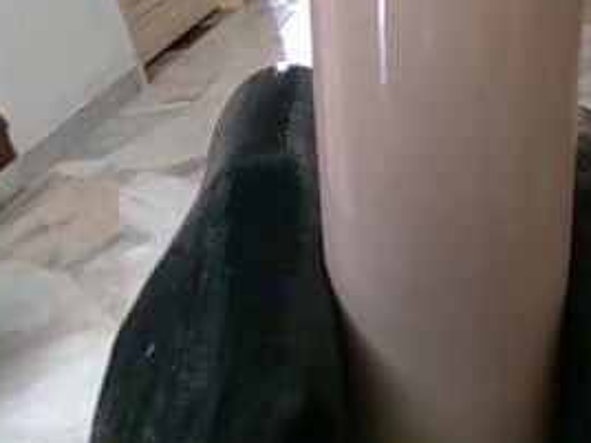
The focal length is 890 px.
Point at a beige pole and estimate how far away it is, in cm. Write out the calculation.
Location: (444, 69)
Endpoints: (318, 135), (574, 135)
Apparent size = 574 − 318 = 256 px
Physical size ≈ 1.7 cm
Depth = focal length × physical size / apparent size = 890 × 1.7 / 256 = 5.9 cm
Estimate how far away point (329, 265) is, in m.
0.06
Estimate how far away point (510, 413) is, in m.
0.06
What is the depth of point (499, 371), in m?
0.06
